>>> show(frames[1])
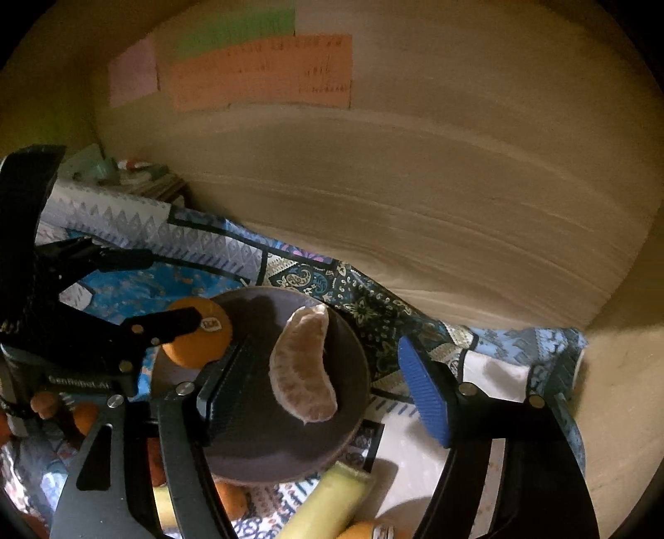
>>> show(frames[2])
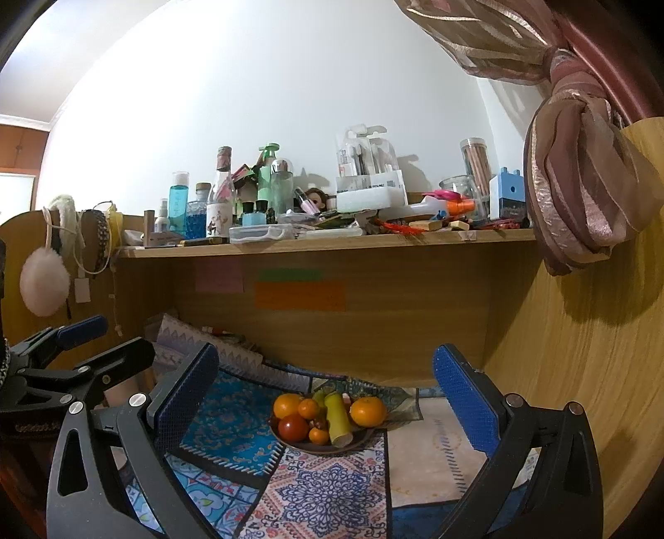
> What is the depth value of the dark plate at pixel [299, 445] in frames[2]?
Roughly 14.0 inches.
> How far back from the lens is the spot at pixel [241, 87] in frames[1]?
Roughly 7.0 inches.
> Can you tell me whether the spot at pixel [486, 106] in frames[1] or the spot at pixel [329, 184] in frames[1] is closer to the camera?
The spot at pixel [486, 106] in frames[1].
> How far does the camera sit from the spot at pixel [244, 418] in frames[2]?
Roughly 16.8 inches.
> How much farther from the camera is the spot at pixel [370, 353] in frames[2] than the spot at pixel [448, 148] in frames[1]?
14.7 inches.
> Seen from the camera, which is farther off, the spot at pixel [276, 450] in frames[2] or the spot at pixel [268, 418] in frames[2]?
The spot at pixel [268, 418] in frames[2].
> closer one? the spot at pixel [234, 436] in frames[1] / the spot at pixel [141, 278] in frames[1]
The spot at pixel [234, 436] in frames[1].
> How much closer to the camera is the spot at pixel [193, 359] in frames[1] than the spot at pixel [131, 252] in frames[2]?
8.3 inches.
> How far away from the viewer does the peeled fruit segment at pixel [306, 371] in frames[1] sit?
Roughly 7.7 inches.
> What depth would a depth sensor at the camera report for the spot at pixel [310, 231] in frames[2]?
Roughly 12.7 inches.
